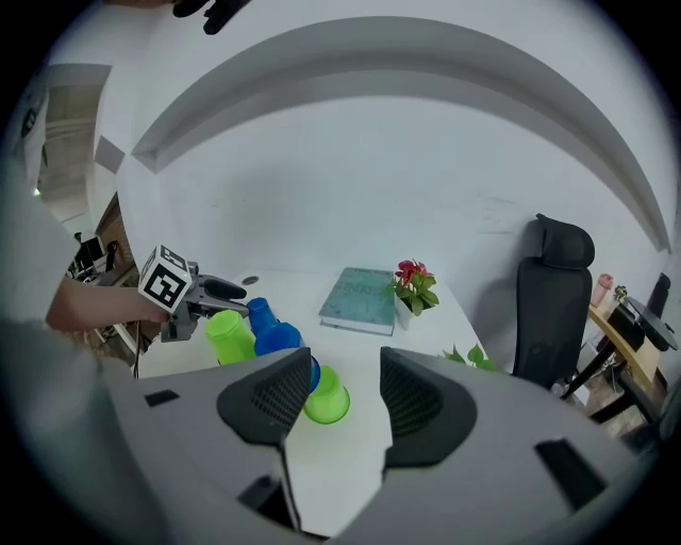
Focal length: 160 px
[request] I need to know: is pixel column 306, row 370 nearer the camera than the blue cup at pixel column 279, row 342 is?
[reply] Yes
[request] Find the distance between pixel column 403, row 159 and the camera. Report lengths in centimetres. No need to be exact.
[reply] 39 centimetres
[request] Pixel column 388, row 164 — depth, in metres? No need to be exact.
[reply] 0.40 metres
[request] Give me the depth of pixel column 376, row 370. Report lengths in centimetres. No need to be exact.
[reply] 27 centimetres
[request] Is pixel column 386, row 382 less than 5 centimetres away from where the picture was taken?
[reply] No
